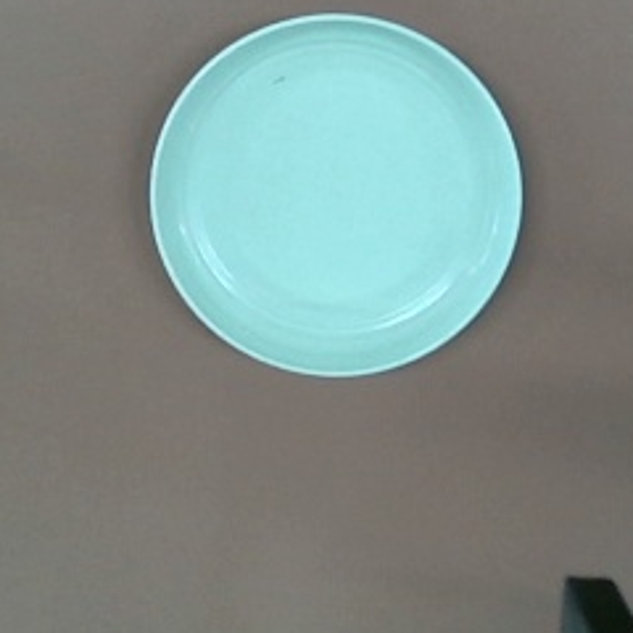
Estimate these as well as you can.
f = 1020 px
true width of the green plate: 20.0 cm
